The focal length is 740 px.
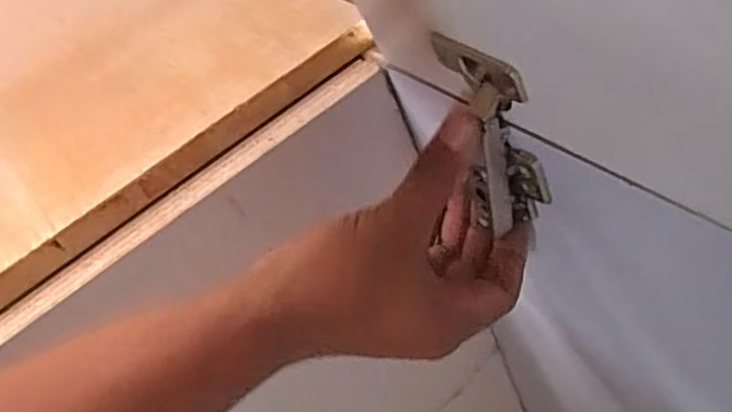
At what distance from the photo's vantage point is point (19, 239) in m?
0.407

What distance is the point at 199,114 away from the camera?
434 mm

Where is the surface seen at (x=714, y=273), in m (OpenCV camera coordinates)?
(0.140, 0.027, 0.296)

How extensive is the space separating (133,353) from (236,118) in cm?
16.5

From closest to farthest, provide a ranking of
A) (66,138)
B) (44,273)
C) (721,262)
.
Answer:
(721,262) → (44,273) → (66,138)

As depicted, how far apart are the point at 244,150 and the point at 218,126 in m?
0.020

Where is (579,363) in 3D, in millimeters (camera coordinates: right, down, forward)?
(142, 104, 489)

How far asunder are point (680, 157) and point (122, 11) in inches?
19.35

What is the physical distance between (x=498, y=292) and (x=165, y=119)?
22.4 centimetres

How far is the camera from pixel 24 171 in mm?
462

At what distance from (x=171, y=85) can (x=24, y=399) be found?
0.241m

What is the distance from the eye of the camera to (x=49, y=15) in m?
0.674

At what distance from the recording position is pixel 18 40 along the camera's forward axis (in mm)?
654

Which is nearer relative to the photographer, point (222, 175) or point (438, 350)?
point (438, 350)

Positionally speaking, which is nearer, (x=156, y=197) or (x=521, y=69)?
(x=521, y=69)

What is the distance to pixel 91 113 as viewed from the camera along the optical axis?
49.1 cm

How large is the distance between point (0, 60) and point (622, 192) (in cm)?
54.1

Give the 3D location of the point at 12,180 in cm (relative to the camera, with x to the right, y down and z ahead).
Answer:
(-22.1, -1.6, 46.0)

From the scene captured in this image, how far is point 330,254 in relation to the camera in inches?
13.48

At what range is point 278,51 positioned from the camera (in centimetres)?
45.9

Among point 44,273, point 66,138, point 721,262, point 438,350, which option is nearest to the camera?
point 721,262

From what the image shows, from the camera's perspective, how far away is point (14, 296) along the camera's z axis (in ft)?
1.317

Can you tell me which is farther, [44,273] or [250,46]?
[250,46]
